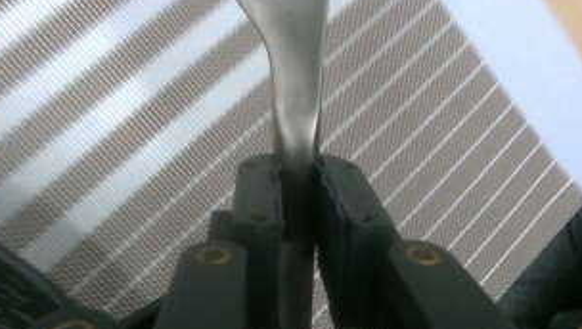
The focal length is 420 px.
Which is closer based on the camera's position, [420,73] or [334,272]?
[334,272]

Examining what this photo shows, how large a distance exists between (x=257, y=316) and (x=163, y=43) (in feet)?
0.40

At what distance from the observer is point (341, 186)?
0.09 meters

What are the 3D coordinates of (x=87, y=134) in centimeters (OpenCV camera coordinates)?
(-7.6, -1.1, 15.0)

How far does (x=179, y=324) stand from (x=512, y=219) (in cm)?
20.7

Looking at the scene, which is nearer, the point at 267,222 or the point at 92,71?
the point at 267,222

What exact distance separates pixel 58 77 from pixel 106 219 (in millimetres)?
55

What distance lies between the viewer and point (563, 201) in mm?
230

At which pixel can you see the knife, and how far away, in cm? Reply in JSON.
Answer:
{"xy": [288, 27], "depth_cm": 9.1}

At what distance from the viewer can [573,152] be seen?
231 mm

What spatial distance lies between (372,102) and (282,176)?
10.8cm

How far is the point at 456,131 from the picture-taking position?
0.21 meters

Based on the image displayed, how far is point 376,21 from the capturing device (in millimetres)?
190

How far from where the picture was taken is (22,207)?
0.14 meters

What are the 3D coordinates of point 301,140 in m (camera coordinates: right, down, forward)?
(0.002, -0.005, 0.094)

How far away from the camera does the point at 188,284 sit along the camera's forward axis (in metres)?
0.06

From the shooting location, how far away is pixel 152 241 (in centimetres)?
15.8

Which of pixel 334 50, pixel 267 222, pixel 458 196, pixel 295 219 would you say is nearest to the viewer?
pixel 267 222
